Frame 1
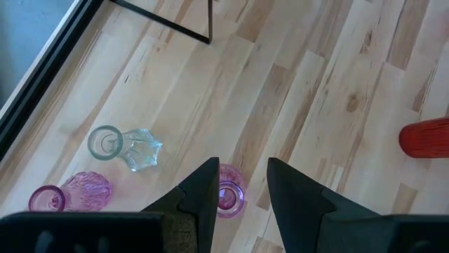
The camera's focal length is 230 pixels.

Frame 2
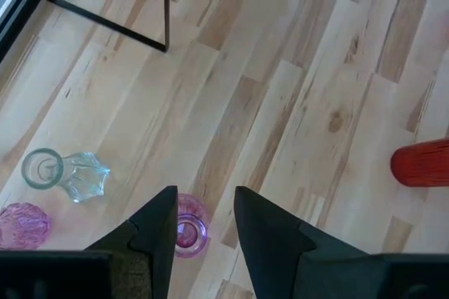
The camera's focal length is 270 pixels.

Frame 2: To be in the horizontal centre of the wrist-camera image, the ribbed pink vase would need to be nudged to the right.
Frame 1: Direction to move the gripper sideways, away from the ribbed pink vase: right.
